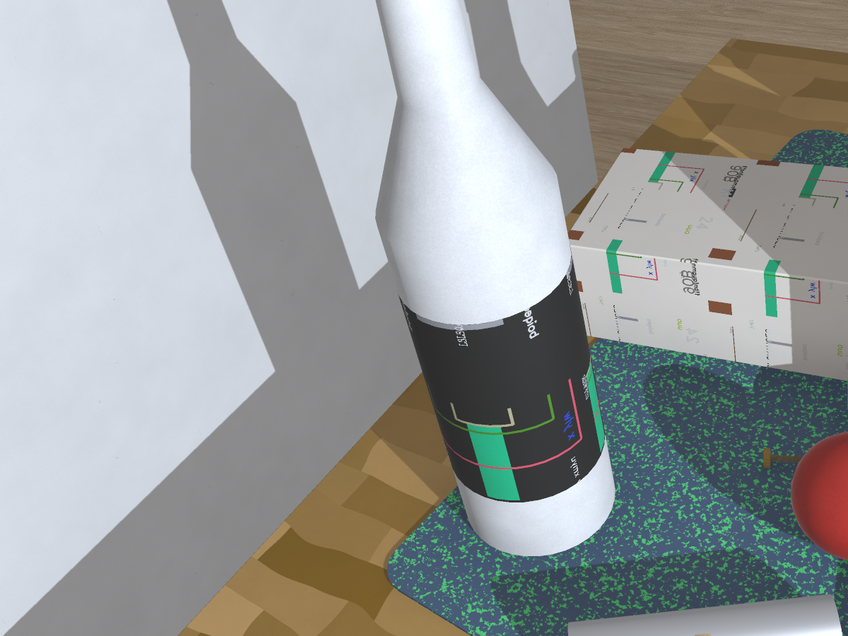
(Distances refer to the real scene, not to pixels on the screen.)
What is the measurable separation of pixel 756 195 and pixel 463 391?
0.752ft

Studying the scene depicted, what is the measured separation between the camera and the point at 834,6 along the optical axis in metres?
2.673

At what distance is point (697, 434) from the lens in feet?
1.991

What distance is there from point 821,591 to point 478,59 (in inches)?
20.56

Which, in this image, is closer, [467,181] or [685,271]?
[467,181]

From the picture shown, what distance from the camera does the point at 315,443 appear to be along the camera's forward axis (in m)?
0.876

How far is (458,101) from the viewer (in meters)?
0.439

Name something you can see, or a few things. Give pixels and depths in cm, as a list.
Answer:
- bolt (777, 458): 57.6 cm

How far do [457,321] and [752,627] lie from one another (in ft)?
0.574

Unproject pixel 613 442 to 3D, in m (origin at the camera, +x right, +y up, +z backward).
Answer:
(0.098, -0.065, -0.615)

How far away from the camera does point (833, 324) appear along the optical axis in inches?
23.23

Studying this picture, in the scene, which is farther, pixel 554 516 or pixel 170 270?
pixel 170 270

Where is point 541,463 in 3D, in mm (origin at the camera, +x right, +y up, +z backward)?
(53, -65, -531)

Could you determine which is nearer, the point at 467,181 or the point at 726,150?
the point at 467,181

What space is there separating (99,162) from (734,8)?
7.800 ft

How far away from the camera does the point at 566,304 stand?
0.494 m

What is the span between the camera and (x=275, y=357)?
818 mm

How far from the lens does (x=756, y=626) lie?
19.15 inches
